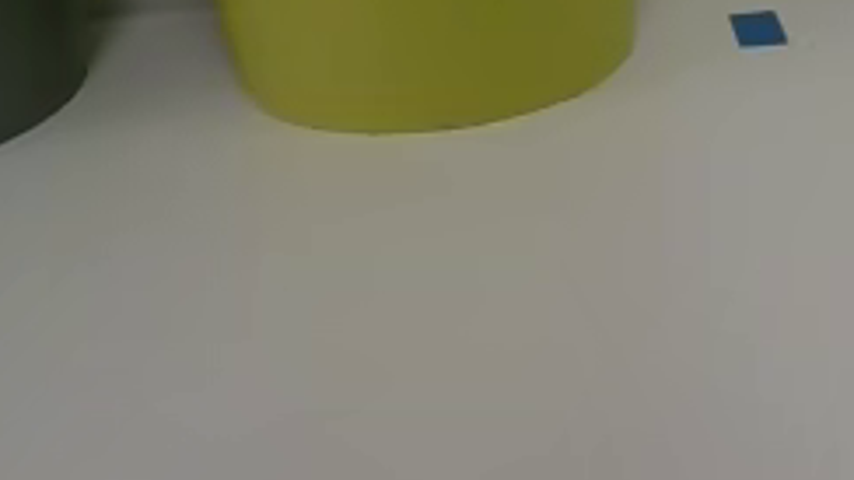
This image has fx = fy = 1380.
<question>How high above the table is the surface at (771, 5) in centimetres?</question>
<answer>0.0 centimetres</answer>
